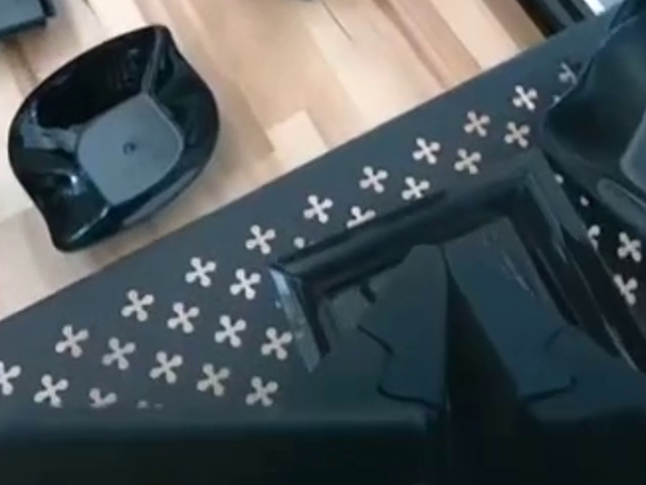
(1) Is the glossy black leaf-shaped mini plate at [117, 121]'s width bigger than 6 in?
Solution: nope
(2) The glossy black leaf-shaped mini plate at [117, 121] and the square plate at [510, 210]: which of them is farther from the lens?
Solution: glossy black leaf-shaped mini plate
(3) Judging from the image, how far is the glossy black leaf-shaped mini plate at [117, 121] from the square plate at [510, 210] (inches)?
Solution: 7.7
